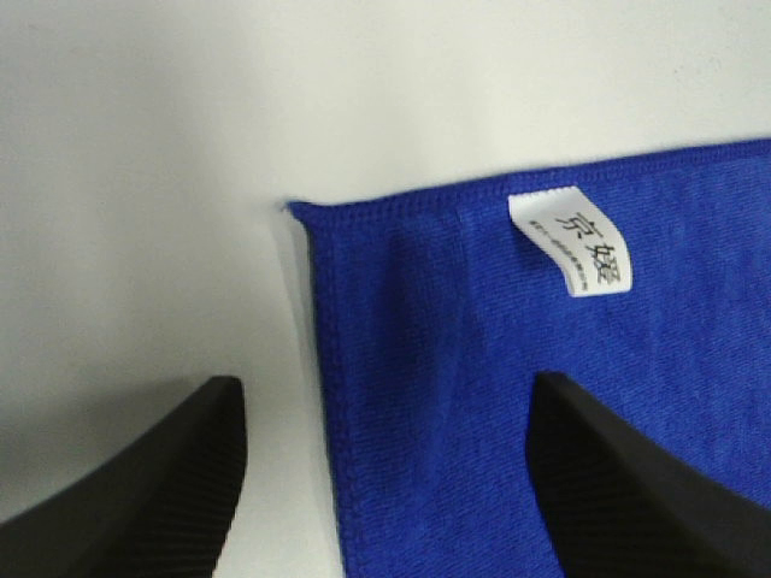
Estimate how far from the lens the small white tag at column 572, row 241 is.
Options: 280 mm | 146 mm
146 mm
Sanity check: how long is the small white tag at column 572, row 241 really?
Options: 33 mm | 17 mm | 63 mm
33 mm
